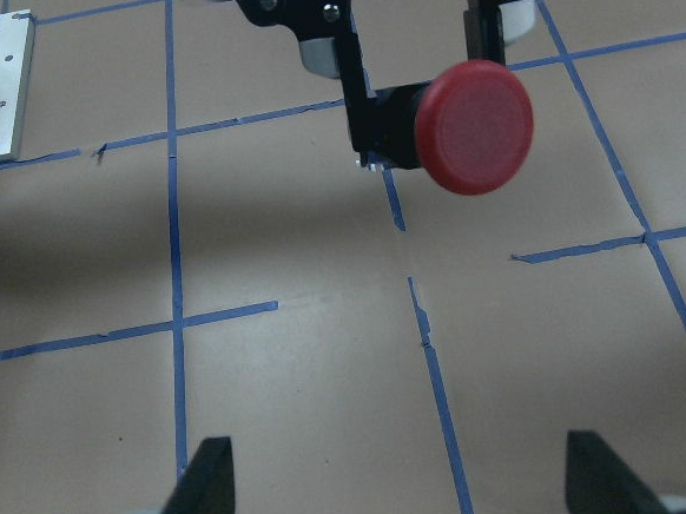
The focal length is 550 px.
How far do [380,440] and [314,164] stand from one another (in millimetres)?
303

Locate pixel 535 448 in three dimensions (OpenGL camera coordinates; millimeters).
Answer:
(165, -164, -466)

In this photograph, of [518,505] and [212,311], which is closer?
[518,505]

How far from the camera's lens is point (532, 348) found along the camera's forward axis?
50.1 centimetres

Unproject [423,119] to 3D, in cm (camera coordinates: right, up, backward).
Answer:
(3.5, 5.9, -23.4)

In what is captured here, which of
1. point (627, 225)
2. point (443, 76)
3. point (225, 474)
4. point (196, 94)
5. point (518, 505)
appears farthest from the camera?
point (196, 94)

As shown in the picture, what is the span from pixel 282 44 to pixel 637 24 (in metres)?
0.43

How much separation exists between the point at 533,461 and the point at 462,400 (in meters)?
0.08

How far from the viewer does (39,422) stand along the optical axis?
0.52m

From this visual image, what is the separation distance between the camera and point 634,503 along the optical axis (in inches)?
4.33

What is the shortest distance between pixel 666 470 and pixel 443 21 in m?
0.55

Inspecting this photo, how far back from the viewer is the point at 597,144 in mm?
585

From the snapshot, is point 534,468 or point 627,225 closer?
point 534,468

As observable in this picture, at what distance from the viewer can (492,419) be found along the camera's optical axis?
0.48m

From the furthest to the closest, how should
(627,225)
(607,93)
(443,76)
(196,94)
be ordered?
(196,94) → (607,93) → (627,225) → (443,76)

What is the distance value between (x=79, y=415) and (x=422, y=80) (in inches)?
20.17

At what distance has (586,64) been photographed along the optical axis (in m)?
0.63

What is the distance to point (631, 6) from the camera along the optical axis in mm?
661

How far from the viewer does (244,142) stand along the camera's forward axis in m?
0.64

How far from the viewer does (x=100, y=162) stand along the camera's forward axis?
64.6cm

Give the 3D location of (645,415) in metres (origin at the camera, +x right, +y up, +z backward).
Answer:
(0.261, -0.137, -0.466)

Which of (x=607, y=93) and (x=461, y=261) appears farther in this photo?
(x=607, y=93)

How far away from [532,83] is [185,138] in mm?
410
